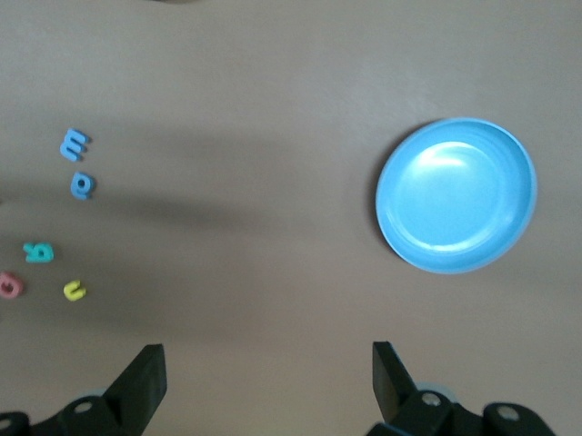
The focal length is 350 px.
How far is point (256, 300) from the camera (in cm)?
50.0
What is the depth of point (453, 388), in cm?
53.0
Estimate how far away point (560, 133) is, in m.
0.432
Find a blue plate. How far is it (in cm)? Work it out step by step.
Position in the image: (457, 185)
Edge pixels: (376, 195), (536, 195)
Span in the image = 536 - 376 = 160 px
Physical span ~ 19.7 cm
Depth = focal length * physical span / span in the image = 350 * 19.7 / 160 = 43.1 cm
